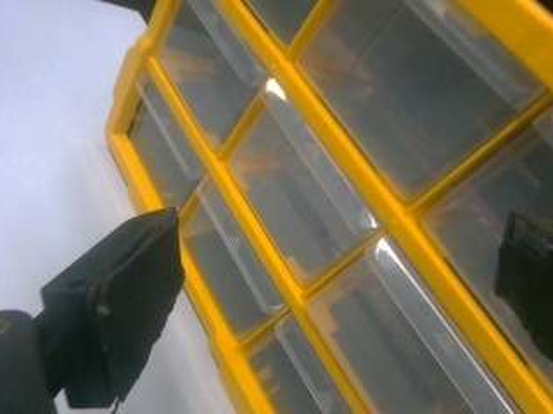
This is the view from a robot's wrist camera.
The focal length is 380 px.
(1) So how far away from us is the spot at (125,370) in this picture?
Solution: It's roughly 0.072 m from the lens.
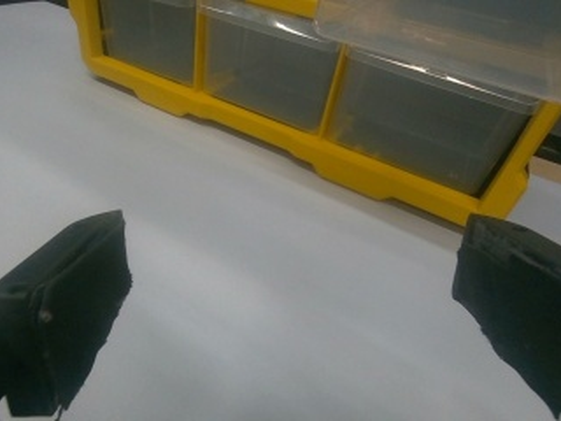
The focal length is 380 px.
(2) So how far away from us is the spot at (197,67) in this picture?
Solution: It's roughly 0.316 m from the lens.
